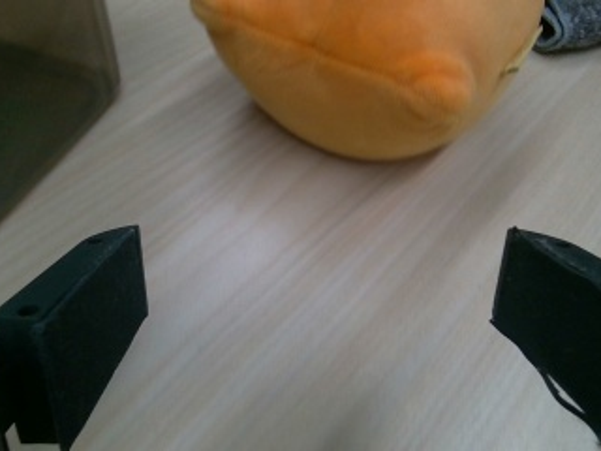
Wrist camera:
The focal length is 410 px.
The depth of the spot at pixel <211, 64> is 241 mm.
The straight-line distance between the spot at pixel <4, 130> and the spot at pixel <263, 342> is 138 mm.
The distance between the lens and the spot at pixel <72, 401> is 66 mm.
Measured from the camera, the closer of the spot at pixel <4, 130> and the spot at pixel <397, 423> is the spot at pixel <397, 423>.
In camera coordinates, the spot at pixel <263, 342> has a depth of 149 mm.
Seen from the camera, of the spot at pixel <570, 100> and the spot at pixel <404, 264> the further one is the spot at pixel <570, 100>.
